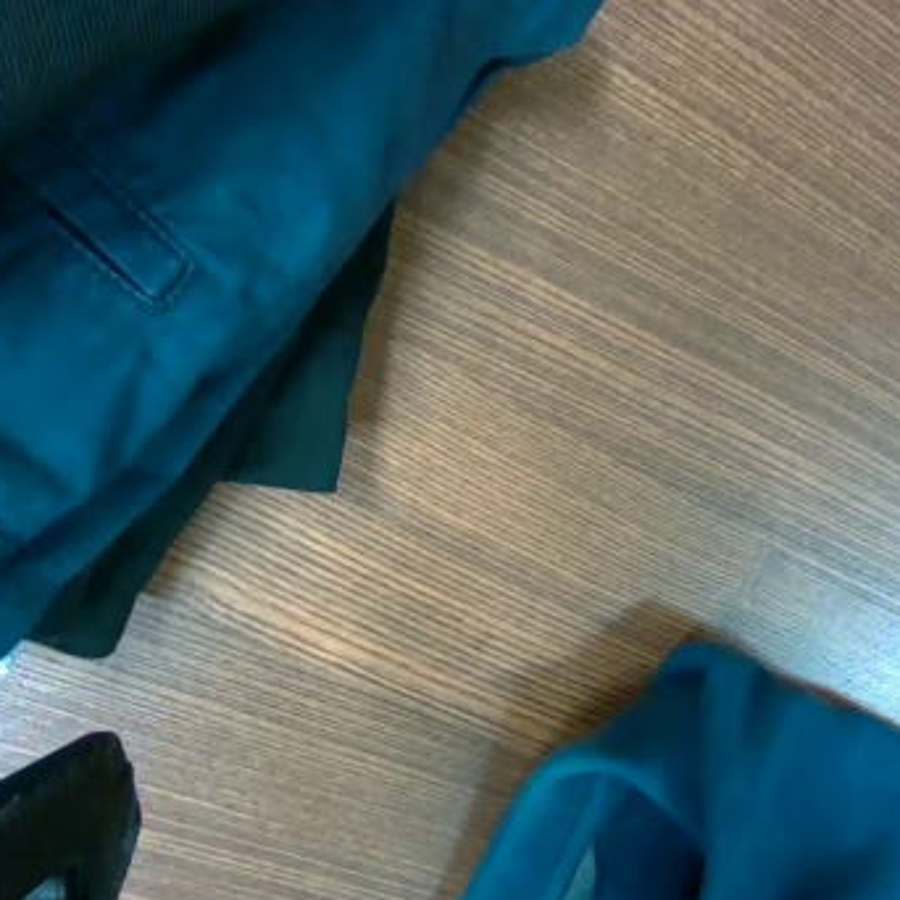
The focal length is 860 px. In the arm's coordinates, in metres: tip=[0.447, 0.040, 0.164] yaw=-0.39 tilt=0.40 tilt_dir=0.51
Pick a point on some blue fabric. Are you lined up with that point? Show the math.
Blue fabric: pixel (22, 393)
Where the gripper would land: (407, 501)
Gap right in the image ≈ -0.081 m
Gap up in the image ≈ 0.038 m
Image right, in the arm's axes = (cos(yaw), sin(yaw)) = (cos(-0.39), sin(-0.39)) = (0.925, -0.380)
Image up, in the arm's axes = (-sin(yaw), cos(yaw)) = (0.380, 0.925)
Move = gap right × image right + gap up × image up = -0.081 × (0.925, -0.380) + 0.038 × (0.380, 0.925) = (-0.060, 0.066) m
New position = tip + move = (0.447, 0.040) + (-0.060, 0.066) = (0.387, 0.106) m
Length of the move = √((-0.060)² + 0.066²) = 0.089 m
Lined up (within 0.02 m)? 0.089 ≥ 0.02, so no
